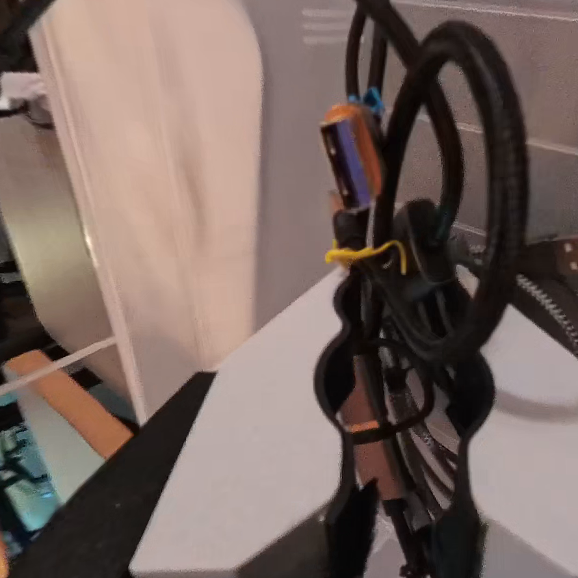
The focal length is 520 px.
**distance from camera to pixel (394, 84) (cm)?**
18 cm.

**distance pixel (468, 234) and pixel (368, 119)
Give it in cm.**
9 cm.

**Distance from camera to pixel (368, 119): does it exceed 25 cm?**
No.

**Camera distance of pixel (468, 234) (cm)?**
18 cm.

